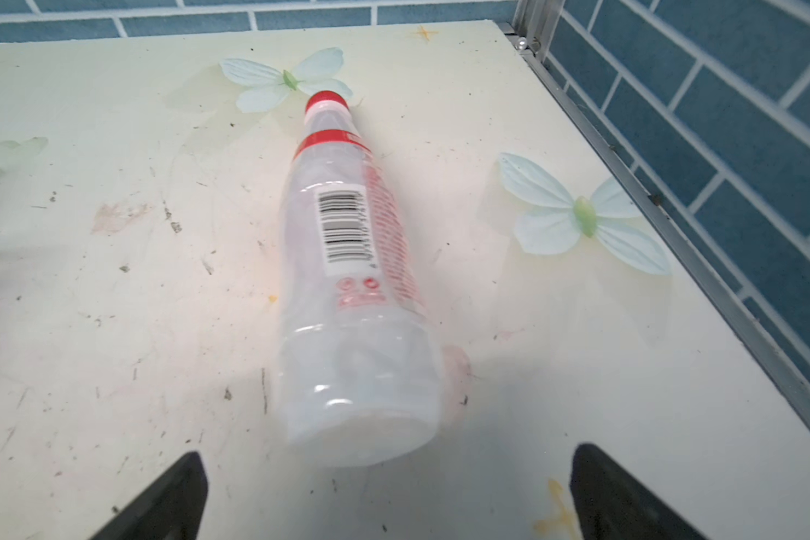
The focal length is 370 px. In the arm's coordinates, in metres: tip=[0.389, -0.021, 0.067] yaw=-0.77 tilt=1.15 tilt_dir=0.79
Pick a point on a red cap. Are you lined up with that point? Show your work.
Red cap: pixel (327, 100)
Where the gripper would land, going straight down: (378, 503)
Gap right in the image ≈ -0.032 m
Gap up in the image ≈ 0.198 m
Image right, in the arm's axes = (cos(yaw), sin(yaw)) = (cos(-0.77), sin(-0.77)) = (0.718, -0.696)
Image up, in the arm's axes = (-sin(yaw), cos(yaw)) = (0.696, 0.718)
Move = gap right × image right + gap up × image up = -0.032 × (0.718, -0.696) + 0.198 × (0.696, 0.718) = (0.115, 0.164) m
Goal = tip + move = (0.389, -0.021) + (0.115, 0.164) = (0.504, 0.143) m
Distance to move = √(0.115² + 0.164²) = 0.200 m
Lined up (within 0.02 m)? 0.200 ≥ 0.02, so no
